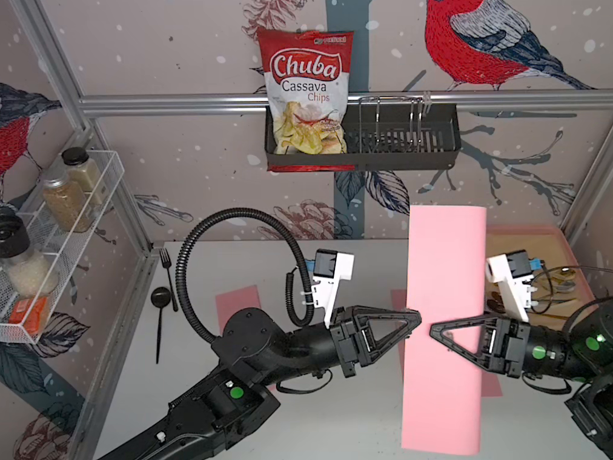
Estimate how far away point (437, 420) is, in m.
0.540
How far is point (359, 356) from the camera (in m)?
0.519
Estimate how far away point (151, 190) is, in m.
1.149
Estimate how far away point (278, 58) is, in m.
0.830
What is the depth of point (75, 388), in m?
0.959
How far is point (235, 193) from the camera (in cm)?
117.1
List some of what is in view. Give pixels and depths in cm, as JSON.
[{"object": "spice jar silver lid", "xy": [64, 199], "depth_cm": 76.2}, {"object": "spice jar dark lid", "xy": [83, 170], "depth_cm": 81.6}, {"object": "small red packet", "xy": [36, 309], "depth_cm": 68.0}, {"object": "Chuba cassava chips bag", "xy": [306, 74], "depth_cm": 83.1}, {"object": "black ladle spoon", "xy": [161, 297], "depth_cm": 110.2}, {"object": "black lid rice jar", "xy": [7, 238], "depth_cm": 64.8}]
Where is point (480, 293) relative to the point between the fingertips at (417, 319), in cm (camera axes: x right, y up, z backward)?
7.4, 3.2, 0.5
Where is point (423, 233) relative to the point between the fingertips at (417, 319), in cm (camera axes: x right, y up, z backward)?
0.7, 10.4, -0.2
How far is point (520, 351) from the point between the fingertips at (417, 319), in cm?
11.9
